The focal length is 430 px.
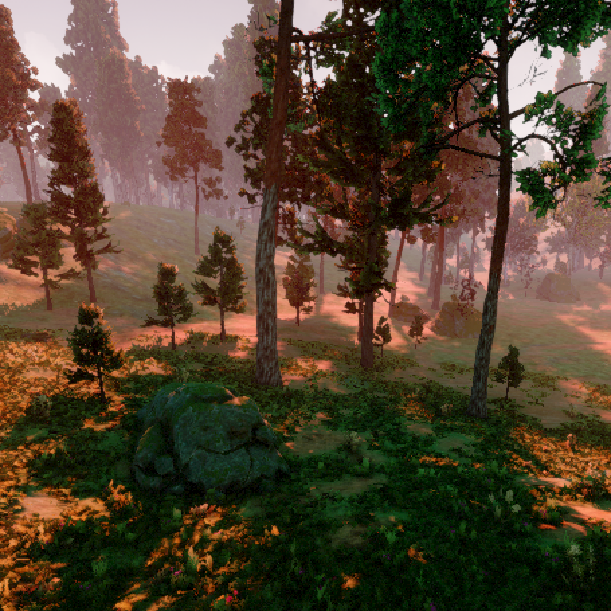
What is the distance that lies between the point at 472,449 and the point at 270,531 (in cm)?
1047

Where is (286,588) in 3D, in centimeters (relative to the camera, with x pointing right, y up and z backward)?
(-28, -430, -614)

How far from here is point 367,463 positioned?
1219 centimetres

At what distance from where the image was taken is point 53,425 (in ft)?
44.7

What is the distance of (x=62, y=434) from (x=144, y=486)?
4022 mm

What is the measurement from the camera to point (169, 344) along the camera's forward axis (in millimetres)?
34179

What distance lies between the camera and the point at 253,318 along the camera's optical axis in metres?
51.1

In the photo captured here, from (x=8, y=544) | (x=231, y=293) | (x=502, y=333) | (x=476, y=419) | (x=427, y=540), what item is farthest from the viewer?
(x=502, y=333)

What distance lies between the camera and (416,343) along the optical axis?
4701cm

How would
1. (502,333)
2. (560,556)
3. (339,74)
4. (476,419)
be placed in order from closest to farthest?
(560,556)
(476,419)
(339,74)
(502,333)

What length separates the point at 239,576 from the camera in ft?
22.0

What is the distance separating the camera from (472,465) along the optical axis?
1362 centimetres

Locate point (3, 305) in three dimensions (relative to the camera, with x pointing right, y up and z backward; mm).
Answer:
(-24787, -352, -38997)

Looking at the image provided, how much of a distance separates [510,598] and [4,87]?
68244 millimetres

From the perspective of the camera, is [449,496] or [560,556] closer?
[560,556]

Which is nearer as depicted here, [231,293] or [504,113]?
[504,113]

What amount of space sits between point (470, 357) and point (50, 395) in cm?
3495

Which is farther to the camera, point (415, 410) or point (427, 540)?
point (415, 410)

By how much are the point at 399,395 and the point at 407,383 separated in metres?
5.41

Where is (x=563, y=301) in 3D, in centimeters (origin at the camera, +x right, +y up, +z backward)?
(4644, 59, -7299)

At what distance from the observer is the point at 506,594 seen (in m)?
5.48

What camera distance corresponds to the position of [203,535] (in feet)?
26.7

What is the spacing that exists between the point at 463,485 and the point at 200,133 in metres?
64.7
